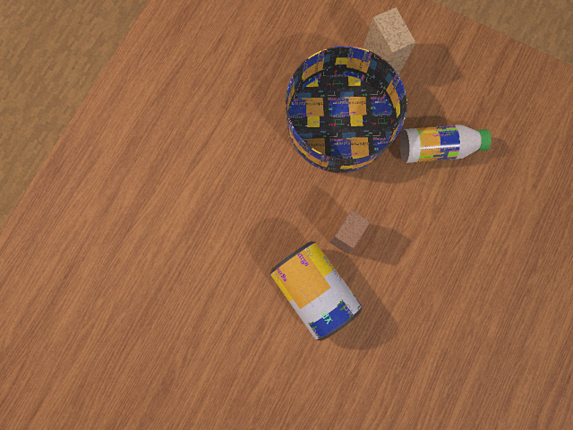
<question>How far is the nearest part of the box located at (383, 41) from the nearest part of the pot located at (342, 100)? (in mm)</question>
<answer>6</answer>
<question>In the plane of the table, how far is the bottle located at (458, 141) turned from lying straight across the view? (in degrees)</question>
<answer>5</answer>
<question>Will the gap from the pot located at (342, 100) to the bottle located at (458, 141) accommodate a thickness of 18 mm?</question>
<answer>No</answer>
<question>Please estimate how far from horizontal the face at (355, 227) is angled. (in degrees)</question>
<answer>0</answer>
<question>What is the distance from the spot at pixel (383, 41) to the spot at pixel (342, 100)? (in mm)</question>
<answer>103</answer>
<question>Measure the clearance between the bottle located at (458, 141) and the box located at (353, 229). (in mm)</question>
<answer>111</answer>
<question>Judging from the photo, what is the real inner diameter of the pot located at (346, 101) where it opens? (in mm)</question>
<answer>157</answer>
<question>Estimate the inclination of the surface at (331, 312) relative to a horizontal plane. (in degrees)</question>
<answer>3</answer>
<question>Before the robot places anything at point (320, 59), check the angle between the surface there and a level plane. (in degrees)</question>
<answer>89</answer>
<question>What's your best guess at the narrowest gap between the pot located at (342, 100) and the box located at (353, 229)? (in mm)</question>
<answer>64</answer>
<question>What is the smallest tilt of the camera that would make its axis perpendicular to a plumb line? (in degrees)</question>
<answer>80</answer>
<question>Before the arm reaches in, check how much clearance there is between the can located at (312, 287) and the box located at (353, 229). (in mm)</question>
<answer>20</answer>
